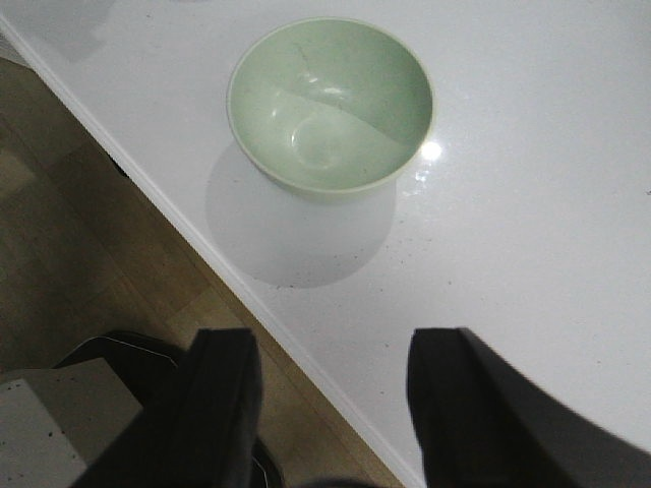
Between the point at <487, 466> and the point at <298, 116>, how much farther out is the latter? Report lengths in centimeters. 28.8 cm
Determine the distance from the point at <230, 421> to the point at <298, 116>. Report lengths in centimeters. 30.4 cm
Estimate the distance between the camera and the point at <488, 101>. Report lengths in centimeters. 39.9 cm
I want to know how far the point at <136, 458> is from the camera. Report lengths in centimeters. 7.5 cm
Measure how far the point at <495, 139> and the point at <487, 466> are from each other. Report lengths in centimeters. 34.5 cm
